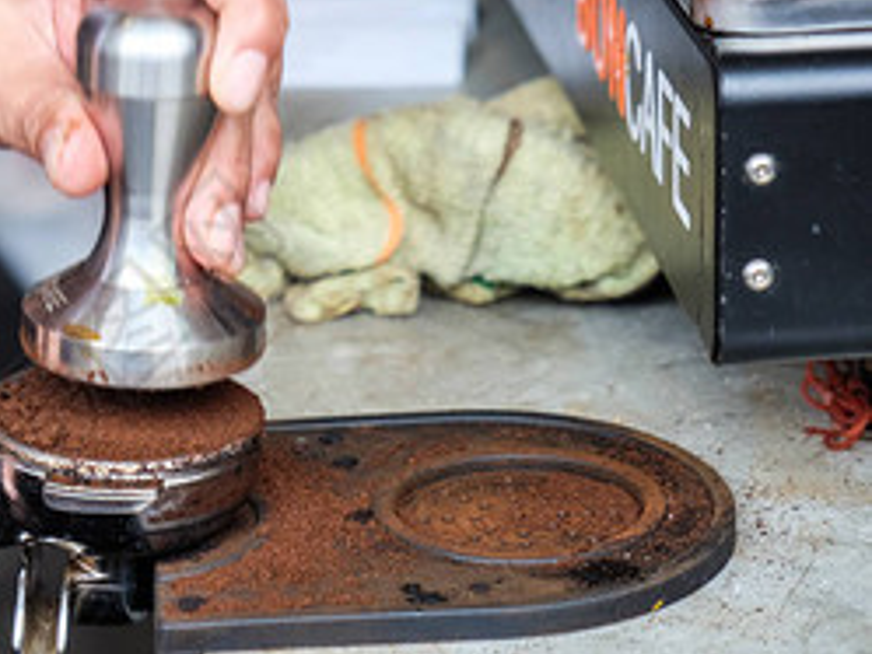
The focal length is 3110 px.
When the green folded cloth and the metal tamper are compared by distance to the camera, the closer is the metal tamper.
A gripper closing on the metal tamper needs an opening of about 57 mm.
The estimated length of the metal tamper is 93 mm.
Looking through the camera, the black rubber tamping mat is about 783 mm away.
